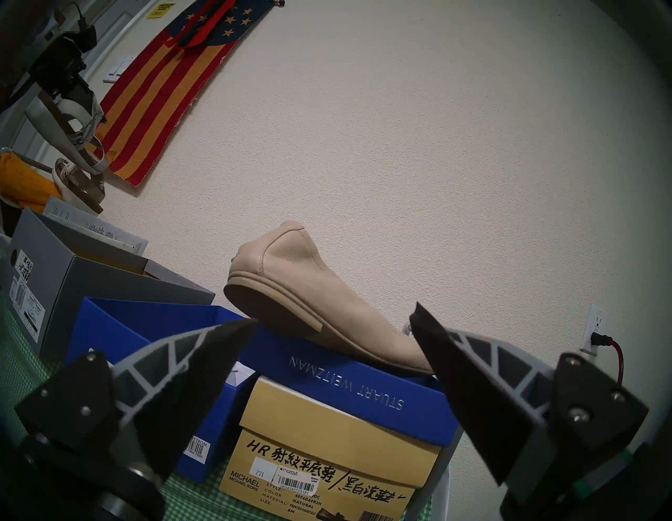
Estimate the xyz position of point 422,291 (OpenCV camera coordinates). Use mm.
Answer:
(183, 74, 511)

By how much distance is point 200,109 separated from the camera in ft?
1.986

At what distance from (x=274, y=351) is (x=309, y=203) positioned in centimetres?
41.9

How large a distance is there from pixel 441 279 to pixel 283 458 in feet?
1.478

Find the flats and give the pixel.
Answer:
(290, 276)

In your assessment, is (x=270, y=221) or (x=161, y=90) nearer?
(x=270, y=221)

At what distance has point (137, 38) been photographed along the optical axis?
2.224ft

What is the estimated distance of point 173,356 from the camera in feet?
0.237

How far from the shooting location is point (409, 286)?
1.688ft

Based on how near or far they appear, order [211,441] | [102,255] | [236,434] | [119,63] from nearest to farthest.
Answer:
1. [211,441]
2. [236,434]
3. [102,255]
4. [119,63]

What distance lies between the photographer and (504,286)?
505 mm

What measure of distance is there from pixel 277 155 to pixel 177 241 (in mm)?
300

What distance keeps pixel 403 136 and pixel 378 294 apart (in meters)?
0.362

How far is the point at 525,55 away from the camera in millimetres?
605

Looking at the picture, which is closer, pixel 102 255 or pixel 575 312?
pixel 102 255

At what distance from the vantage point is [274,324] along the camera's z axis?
16.9 centimetres

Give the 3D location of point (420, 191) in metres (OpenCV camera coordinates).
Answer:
(0.193, -0.138, 0.546)

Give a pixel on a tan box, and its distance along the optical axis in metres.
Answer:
[327,454], 0.152 metres

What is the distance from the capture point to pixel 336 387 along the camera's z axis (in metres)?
0.162
